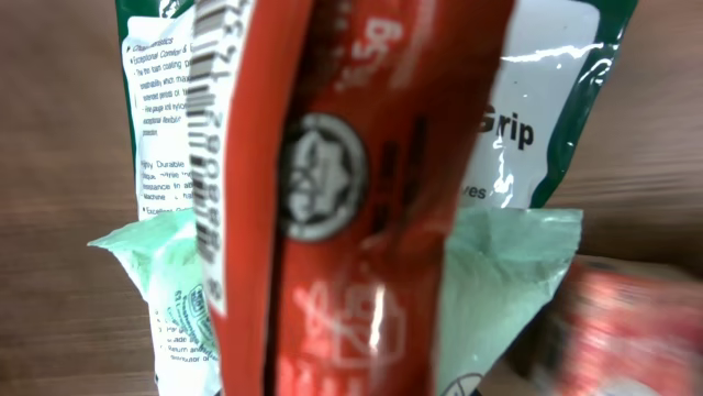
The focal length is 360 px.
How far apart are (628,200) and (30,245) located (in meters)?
0.314

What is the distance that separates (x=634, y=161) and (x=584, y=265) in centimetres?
5.3

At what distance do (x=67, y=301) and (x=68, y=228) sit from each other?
4.5 cm

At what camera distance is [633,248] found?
167 millimetres

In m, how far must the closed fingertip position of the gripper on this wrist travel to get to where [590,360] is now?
0.126

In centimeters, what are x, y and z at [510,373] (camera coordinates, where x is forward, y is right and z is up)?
(18.7, 8.3, -9.2)

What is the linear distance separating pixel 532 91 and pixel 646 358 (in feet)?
0.408

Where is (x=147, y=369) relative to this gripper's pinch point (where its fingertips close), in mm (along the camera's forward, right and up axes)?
(113, -120, -67)

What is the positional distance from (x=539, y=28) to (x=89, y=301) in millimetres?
270

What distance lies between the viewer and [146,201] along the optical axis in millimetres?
144

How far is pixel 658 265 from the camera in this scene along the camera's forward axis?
16.3 centimetres

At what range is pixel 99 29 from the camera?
0.570 ft

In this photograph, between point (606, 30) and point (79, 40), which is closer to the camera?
point (606, 30)

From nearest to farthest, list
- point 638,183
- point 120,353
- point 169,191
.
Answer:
point 169,191, point 638,183, point 120,353

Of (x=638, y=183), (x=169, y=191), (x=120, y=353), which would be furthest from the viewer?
(x=120, y=353)

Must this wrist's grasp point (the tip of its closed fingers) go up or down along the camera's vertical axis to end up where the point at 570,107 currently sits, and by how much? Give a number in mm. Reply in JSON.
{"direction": "up", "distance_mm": 74}

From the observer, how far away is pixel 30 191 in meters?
0.193

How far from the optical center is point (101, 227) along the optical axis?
0.633ft

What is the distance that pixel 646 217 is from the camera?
0.164m

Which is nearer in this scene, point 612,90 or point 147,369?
point 612,90

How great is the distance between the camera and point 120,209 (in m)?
0.190

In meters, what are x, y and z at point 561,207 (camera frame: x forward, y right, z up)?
(0.167, 0.098, -0.004)

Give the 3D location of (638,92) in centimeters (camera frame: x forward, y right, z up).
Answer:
(15.5, 12.6, 4.7)

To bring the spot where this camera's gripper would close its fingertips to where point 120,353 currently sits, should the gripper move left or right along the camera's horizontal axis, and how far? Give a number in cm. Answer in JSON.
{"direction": "left", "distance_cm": 13.6}

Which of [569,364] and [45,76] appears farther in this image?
[45,76]

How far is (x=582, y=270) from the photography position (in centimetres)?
15.3

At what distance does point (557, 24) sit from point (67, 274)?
0.279 m
